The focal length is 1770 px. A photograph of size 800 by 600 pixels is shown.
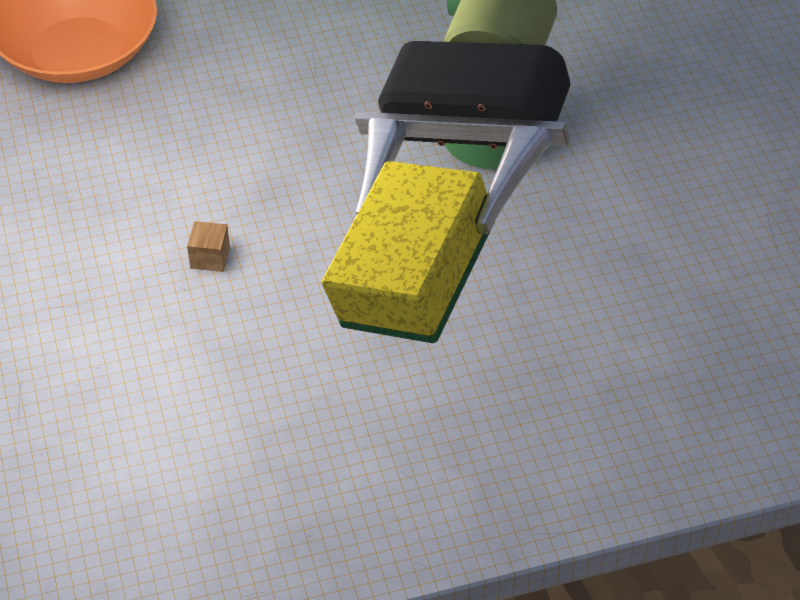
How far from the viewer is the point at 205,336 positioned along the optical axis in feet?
4.175

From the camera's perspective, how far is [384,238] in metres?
0.987

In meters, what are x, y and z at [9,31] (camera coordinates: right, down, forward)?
(-0.321, -0.221, 1.455)

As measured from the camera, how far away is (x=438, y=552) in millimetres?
1156

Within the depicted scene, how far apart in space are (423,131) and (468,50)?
56mm

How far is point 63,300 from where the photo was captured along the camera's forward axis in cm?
129.5

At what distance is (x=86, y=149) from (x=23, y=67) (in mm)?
83

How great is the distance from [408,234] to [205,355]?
12.64 inches

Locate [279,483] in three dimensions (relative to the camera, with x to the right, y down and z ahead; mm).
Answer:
(-81, 123, 1191)

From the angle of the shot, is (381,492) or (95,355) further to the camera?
(95,355)

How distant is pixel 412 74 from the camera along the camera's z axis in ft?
3.503

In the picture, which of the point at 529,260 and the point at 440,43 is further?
the point at 529,260

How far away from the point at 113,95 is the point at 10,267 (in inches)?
7.57

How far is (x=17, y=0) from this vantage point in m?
1.468

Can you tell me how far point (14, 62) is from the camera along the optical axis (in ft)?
4.600

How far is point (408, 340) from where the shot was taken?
1.269 metres

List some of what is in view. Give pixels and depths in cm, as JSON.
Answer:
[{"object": "block", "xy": [208, 246], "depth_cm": 129.4}]

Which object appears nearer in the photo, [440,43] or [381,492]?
[440,43]
